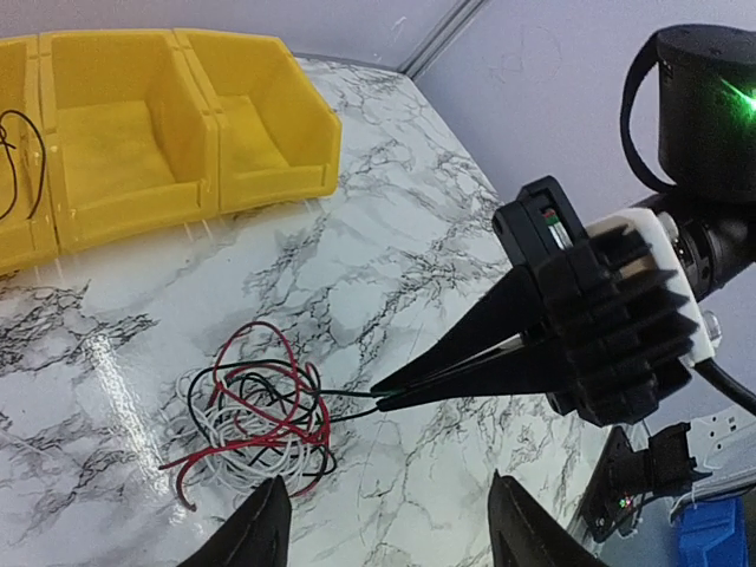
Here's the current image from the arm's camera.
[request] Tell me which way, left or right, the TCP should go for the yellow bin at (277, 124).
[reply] left
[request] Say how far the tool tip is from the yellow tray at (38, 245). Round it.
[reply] 24 cm
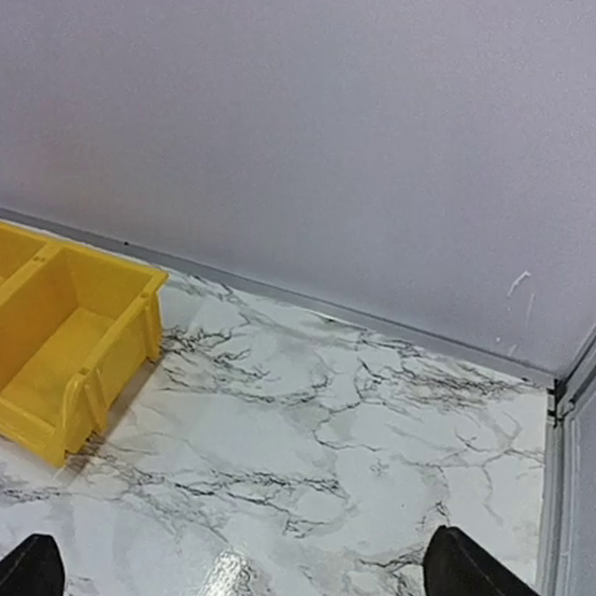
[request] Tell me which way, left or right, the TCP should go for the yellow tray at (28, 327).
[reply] left
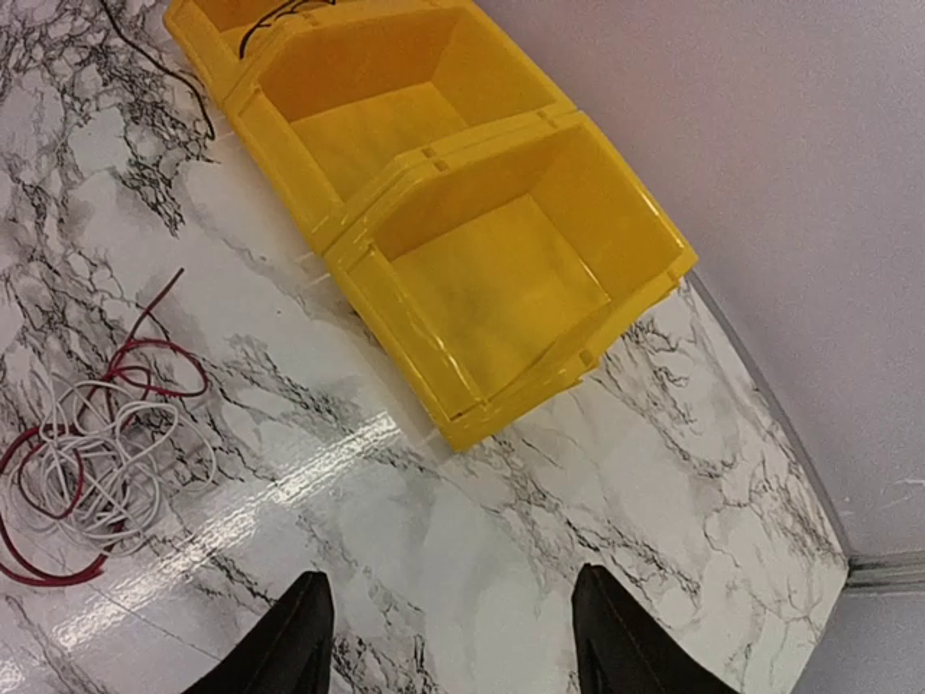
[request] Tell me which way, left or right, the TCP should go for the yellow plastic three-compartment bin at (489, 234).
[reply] right
